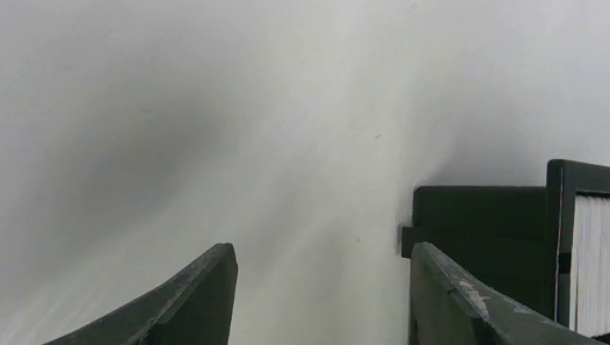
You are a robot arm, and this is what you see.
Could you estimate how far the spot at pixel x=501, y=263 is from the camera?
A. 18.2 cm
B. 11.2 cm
A. 18.2 cm
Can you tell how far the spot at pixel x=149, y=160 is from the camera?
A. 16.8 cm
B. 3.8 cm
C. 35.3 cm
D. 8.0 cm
A. 16.8 cm
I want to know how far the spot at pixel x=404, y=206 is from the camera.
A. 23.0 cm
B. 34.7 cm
A. 23.0 cm
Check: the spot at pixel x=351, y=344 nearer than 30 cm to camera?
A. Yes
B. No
A. Yes
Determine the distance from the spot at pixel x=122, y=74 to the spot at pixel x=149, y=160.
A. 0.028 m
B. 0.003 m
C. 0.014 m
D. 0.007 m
A. 0.028 m
